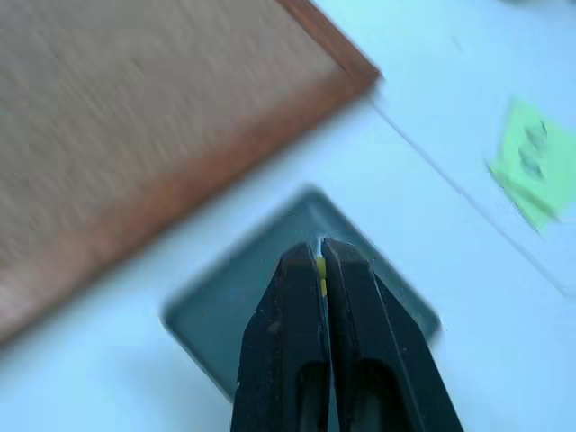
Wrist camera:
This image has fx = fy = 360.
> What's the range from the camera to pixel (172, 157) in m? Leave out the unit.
0.152
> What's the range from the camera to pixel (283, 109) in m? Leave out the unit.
0.175
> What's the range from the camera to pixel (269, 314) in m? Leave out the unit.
0.070
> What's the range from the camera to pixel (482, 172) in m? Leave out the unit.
0.217
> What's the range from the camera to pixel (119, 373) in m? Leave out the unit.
0.126
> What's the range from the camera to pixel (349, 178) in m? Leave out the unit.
0.184
